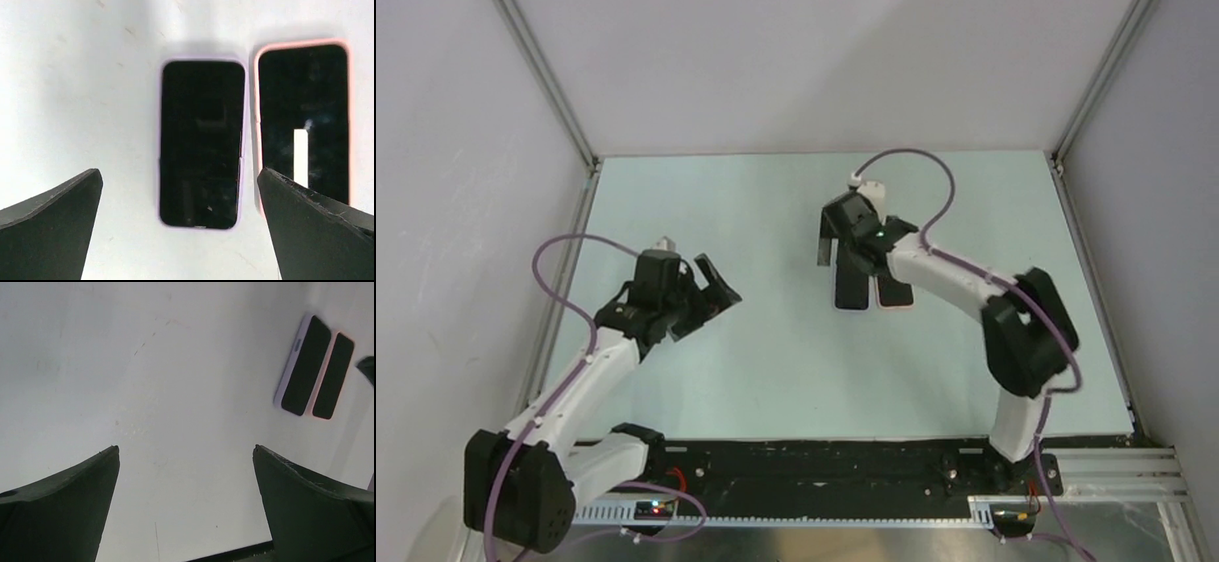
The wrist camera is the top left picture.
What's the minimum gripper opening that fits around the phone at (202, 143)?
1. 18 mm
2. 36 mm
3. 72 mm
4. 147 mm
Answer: 3
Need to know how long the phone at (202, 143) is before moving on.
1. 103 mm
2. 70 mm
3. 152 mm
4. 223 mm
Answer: 3
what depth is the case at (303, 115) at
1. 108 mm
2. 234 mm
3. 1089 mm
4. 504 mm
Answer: 2
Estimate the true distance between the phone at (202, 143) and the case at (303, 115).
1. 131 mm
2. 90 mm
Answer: 2
